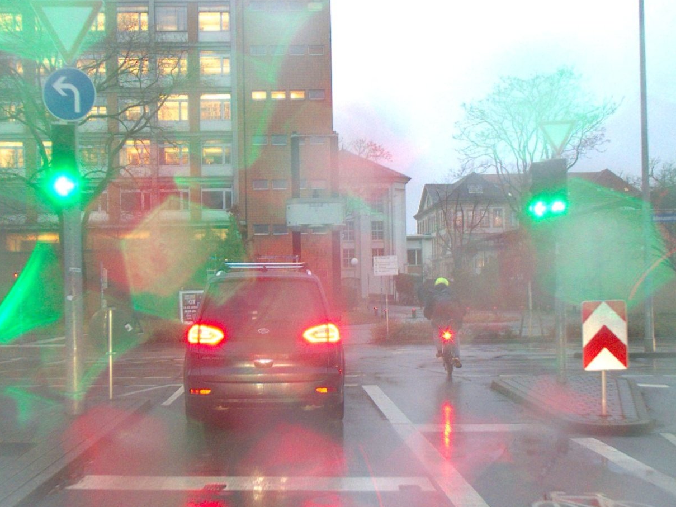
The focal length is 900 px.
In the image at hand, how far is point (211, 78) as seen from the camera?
10708 mm

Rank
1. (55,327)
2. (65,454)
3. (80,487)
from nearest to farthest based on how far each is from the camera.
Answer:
(80,487)
(65,454)
(55,327)

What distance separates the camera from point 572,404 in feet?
33.7

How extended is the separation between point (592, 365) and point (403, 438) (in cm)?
247

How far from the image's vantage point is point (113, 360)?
1105 centimetres

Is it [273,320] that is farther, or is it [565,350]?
[565,350]

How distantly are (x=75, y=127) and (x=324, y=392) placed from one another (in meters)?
4.10

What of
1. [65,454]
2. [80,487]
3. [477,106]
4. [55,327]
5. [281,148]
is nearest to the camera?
[80,487]

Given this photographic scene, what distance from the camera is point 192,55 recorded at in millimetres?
10604

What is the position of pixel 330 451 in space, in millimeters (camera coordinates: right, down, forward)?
(-77, 1959, 9340)

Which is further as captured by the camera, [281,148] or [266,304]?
[281,148]

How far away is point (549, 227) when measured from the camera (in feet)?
34.4

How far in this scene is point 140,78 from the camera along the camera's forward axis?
10.4 meters

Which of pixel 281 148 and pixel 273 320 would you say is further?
pixel 281 148

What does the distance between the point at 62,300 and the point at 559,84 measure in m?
55.7

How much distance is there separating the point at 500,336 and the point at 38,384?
17.6 ft

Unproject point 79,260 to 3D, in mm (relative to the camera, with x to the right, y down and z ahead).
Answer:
(-15418, 397, 53475)

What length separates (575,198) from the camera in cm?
1044

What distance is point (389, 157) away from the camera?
13.7m

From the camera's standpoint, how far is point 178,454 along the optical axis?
9.09 meters

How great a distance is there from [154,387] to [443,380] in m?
3.35

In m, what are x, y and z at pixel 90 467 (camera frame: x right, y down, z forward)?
(-2.11, 1.74, 7.60)

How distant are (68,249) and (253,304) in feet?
150
